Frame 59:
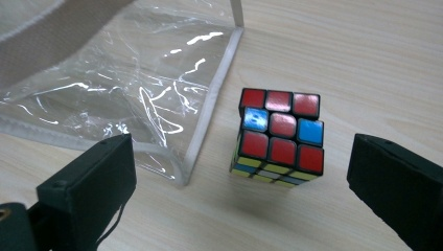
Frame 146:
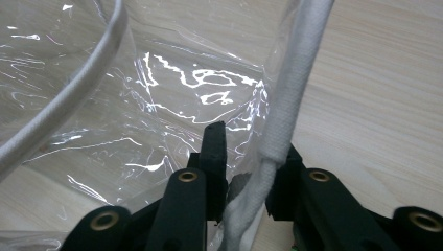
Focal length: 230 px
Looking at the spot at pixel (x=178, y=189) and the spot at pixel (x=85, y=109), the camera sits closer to the spot at pixel (x=178, y=189).
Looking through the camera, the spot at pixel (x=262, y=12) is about 29.6 cm away.
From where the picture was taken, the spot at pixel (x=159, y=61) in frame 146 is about 27.4 cm away.
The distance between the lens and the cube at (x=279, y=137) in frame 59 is 15.2 cm.
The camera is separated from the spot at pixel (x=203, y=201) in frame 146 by 6.1 cm.
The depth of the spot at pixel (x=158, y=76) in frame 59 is 25.0 cm.
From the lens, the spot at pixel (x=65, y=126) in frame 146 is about 25.0 cm away.
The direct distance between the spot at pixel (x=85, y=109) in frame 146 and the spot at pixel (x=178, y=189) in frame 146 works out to 24.0 cm.
